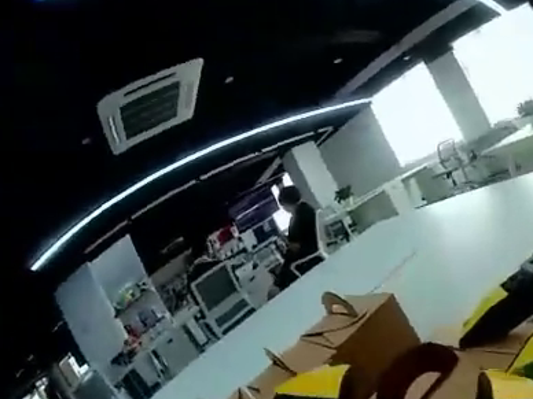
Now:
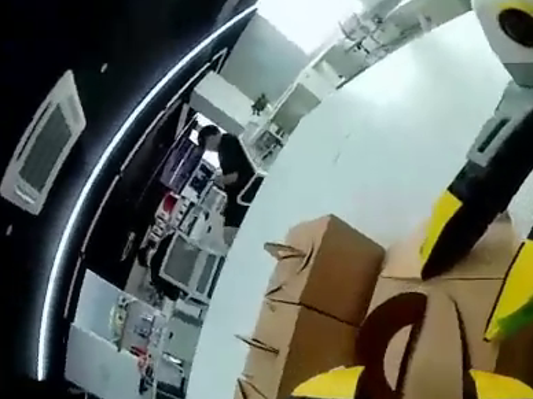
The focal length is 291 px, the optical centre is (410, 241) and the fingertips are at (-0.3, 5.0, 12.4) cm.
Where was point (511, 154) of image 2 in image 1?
out of view
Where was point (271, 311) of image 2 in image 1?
[304, 346]
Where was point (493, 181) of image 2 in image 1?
out of view
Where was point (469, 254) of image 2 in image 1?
[503, 338]
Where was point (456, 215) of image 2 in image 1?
[501, 302]
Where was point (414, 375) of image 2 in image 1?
out of view
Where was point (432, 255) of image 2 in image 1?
[473, 328]
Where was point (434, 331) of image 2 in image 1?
[457, 384]
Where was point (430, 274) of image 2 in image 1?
[466, 346]
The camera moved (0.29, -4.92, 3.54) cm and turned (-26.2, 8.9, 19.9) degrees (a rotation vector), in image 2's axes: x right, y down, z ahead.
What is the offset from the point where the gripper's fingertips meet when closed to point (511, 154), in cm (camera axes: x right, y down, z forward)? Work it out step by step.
In image 1: out of view, so can't triangulate
Depth ≈ 14.4 cm
Right of the camera ≈ 5.4 cm
Down from the camera ≈ -4.7 cm
Offset = (right, down, depth) - fingertips = (5.4, -4.7, 14.4) - (-0.3, 5.0, 12.4) = (5.7, -9.7, 2.0) cm
Would the fingertips close on that exact spot? no
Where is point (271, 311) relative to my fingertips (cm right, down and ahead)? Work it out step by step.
In image 1: (304, 346)
Lens distortion: too large to triangulate
Depth ≈ 26.9 cm
Right of the camera ≈ -14.3 cm
Down from the camera ≈ 7.2 cm
Offset = (right, down, depth) - fingertips = (-14.3, 7.2, 26.9) - (-0.3, 5.0, 12.4) = (-14.0, 2.2, 14.5) cm
Would the fingertips close on that exact spot? no
